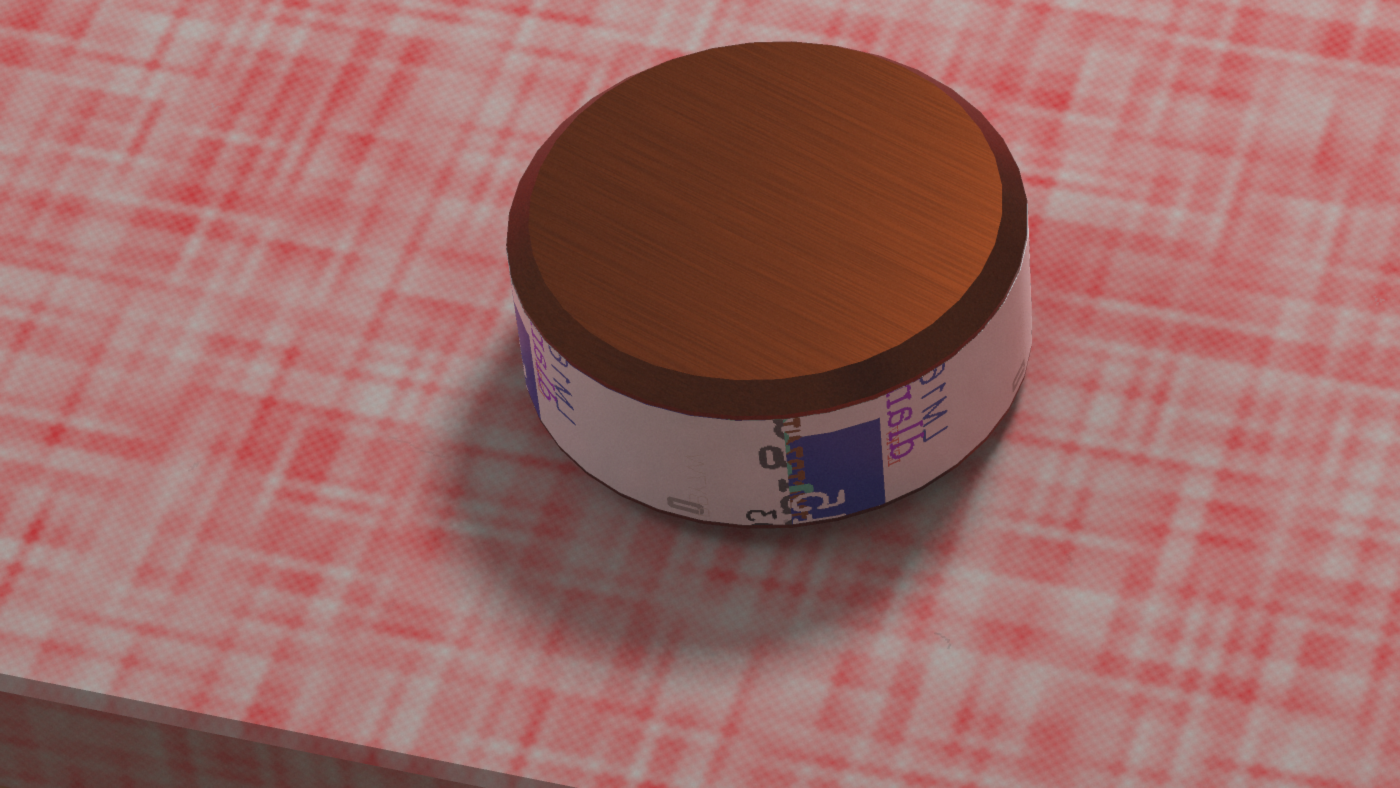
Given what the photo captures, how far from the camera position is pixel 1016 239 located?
2.666ft

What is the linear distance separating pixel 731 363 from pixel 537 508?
4.9 cm

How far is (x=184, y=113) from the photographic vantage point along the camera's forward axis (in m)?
0.893

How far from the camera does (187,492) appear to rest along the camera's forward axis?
2.731 feet

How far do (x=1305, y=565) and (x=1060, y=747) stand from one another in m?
0.053

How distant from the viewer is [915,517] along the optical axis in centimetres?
81.7

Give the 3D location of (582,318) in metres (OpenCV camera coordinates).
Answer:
(-0.019, -0.012, 0.804)

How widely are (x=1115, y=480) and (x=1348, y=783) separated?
0.072m

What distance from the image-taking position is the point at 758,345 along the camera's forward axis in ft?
2.616

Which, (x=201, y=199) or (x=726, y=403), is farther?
(x=201, y=199)

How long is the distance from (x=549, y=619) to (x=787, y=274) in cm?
6.7

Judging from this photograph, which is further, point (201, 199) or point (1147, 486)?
point (201, 199)

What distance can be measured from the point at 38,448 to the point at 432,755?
0.319ft

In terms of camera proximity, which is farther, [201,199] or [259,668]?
[201,199]

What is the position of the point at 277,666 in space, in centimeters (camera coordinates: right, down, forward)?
(-6.7, 4.3, 80.6)

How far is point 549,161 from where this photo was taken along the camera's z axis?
0.829 m

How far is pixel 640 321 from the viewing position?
2.633 feet

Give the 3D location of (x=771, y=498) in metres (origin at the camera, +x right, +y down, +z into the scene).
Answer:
(0.011, 0.017, 0.807)

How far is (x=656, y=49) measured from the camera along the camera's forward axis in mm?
896

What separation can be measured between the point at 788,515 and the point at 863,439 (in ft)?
0.064

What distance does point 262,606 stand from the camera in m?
0.814
